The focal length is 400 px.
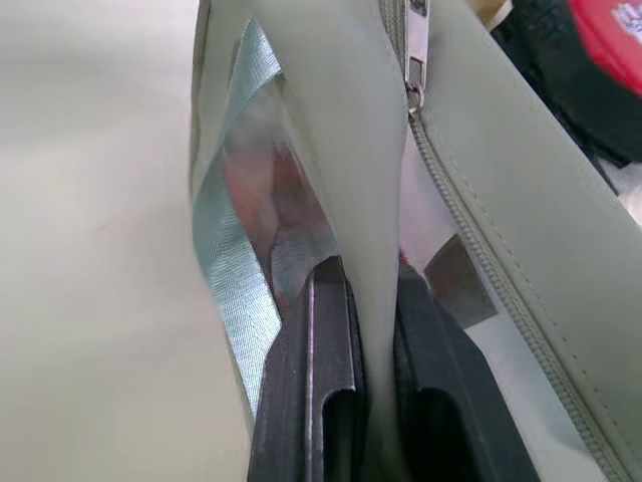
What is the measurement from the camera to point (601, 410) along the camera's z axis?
0.077 m

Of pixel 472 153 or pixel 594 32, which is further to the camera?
pixel 594 32

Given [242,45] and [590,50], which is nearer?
[242,45]

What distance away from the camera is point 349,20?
0.264 feet

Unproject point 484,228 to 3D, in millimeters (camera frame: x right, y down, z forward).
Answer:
(36, -3, 85)

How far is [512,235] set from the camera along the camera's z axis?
83mm

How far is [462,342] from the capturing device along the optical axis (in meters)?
0.061

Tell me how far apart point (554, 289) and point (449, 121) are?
43 millimetres

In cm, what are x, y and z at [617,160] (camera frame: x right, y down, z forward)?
(26.9, -7.2, 35.1)

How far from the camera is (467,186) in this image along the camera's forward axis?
0.089 meters

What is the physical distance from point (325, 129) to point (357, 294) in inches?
1.29

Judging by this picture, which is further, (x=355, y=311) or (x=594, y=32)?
(x=594, y=32)

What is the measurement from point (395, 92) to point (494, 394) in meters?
0.058

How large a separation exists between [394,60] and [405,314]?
54 millimetres

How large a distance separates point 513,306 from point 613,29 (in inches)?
13.68

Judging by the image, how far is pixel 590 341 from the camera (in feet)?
0.247

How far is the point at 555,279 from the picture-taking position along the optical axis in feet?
0.259

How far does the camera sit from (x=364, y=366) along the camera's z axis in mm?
65

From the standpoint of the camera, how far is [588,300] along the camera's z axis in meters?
0.077

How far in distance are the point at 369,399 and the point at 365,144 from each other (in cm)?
4.5

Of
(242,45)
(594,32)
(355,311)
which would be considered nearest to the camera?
(355,311)

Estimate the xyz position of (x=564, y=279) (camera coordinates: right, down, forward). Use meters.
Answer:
(0.049, 0.008, 0.079)

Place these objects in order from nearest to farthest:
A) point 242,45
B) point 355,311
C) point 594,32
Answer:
point 355,311
point 242,45
point 594,32
